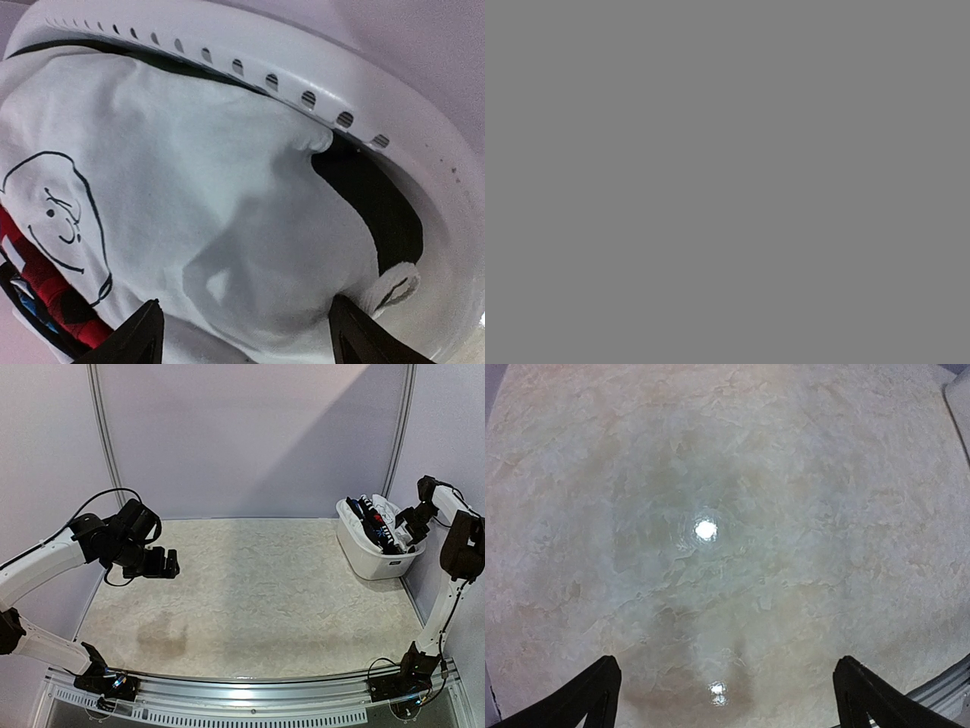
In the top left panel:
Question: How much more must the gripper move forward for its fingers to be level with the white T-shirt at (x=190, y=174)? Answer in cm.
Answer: Approx. 3.8 cm.

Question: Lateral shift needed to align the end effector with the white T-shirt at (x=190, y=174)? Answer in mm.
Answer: 24 mm to the left, approximately.

